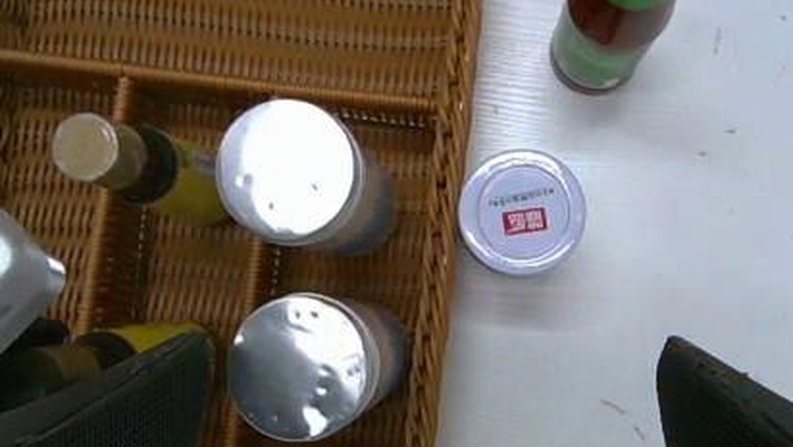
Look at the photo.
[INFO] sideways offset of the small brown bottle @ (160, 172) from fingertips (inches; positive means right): -5.2
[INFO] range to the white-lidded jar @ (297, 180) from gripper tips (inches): 6.7
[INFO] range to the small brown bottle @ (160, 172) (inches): 13.4
